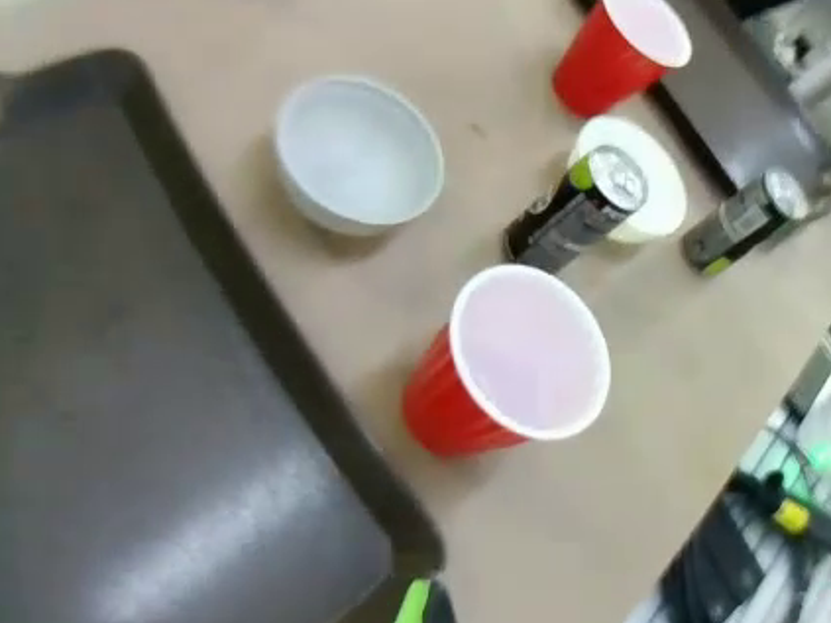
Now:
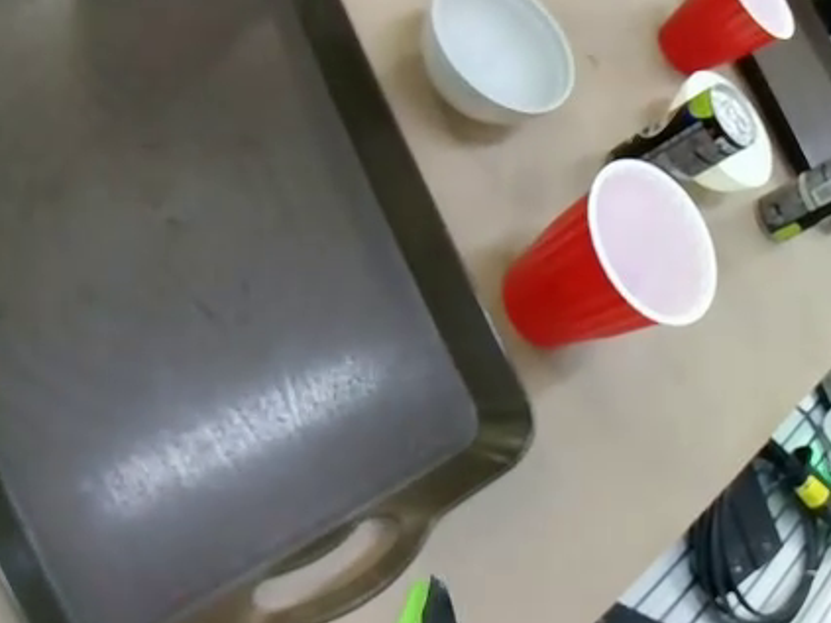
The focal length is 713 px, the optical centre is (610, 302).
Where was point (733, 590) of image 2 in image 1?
out of view
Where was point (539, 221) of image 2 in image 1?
[429, 329]
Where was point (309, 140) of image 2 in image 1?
[178, 300]
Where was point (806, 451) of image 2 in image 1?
[778, 475]
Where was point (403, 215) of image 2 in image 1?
[281, 360]
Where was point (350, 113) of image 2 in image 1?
[215, 261]
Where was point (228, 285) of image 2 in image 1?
[123, 469]
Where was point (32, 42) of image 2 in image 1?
out of view
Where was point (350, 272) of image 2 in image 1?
[238, 429]
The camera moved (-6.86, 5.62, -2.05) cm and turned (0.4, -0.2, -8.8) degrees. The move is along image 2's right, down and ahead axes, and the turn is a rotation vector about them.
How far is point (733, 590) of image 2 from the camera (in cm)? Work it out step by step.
In image 1: out of view, so can't triangulate
Depth by eye: about 68.0 cm
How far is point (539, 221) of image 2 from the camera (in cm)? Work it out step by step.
In image 1: (429, 329)
Lens distortion: small
Without the rotation = (429, 329) rotated by (-0.4, 0.2, 8.8) degrees = (429, 306)
Shift in x = 429 - 539 = -110 px
Pixels from centre = 429 - 610 = -181 px
Depth = (focal length * move right - pixels from centre * move ahead) / shift = (713 * (-6.86) - (-181) * (-2.05)) / (-110) = (-4891.18 - 371.05) / (-110) = -5262.23 / (-110) = 47.8 cm
